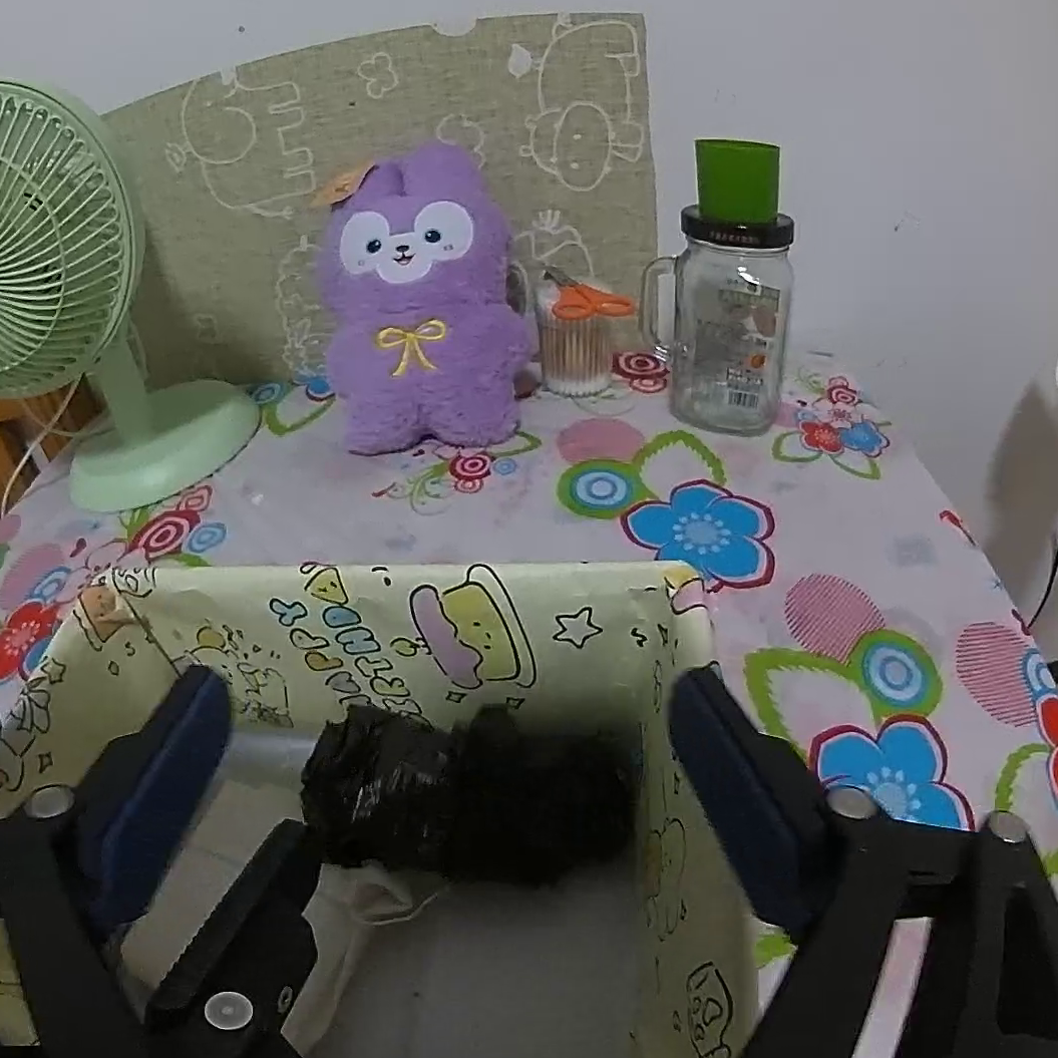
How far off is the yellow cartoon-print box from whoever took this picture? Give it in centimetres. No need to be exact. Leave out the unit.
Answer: 18
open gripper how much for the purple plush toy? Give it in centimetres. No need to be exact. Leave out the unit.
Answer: 12
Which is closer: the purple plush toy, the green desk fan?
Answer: green desk fan
